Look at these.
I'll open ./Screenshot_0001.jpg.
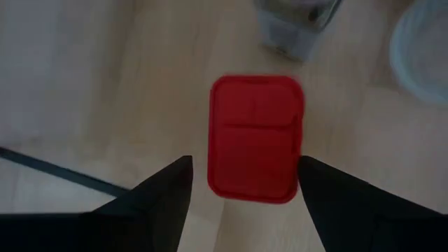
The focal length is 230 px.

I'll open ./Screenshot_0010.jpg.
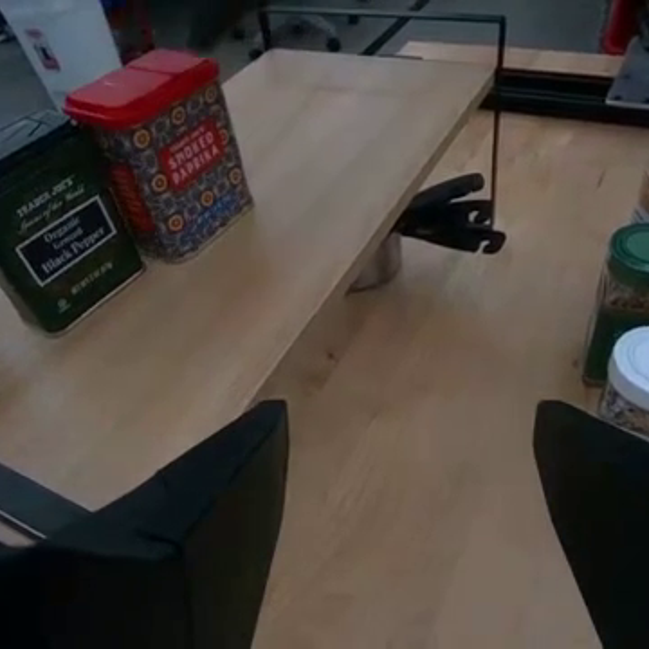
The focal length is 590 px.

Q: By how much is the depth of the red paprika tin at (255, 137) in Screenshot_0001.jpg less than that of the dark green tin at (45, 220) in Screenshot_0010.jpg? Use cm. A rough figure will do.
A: 13 cm
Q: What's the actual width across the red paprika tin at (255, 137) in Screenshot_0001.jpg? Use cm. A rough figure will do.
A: 5 cm
